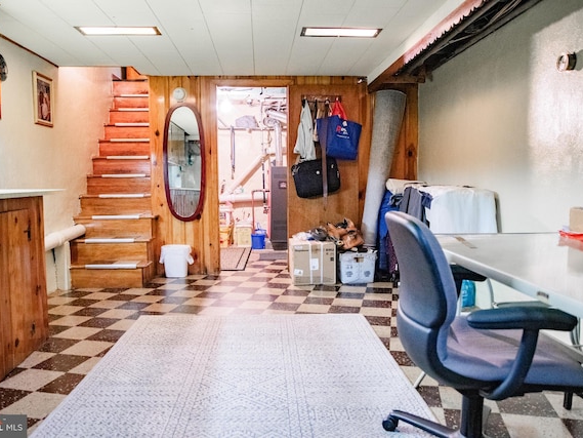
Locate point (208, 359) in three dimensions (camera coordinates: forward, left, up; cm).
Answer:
(261, 49, -82)

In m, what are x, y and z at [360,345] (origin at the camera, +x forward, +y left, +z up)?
(2.83, -0.43, -0.80)

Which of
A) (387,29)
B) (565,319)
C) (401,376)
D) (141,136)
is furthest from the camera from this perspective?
(141,136)

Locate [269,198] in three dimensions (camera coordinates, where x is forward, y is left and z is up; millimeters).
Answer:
(7577, 367, 348)

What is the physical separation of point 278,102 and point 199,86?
306 cm

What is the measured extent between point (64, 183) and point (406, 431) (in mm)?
4235

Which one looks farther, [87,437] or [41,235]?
[41,235]

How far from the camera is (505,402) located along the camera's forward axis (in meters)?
2.12

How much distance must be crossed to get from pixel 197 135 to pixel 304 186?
136 cm

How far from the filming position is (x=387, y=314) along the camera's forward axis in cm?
353

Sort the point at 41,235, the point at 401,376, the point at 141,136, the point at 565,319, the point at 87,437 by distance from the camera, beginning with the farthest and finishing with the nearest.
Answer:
the point at 141,136
the point at 41,235
the point at 401,376
the point at 87,437
the point at 565,319

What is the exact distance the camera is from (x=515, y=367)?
126 cm

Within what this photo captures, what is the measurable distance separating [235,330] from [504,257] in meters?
2.00

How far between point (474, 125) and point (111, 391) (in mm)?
3320

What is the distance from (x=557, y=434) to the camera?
1.85m

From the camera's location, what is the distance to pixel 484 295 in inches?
142

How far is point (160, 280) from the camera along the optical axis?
4812 millimetres

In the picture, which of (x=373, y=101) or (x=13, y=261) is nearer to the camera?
(x=13, y=261)

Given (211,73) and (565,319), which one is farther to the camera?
(211,73)

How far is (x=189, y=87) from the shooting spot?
16.5 ft

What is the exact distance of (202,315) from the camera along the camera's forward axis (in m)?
3.52

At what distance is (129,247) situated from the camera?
4.64 m

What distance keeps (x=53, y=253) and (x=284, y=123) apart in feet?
15.3
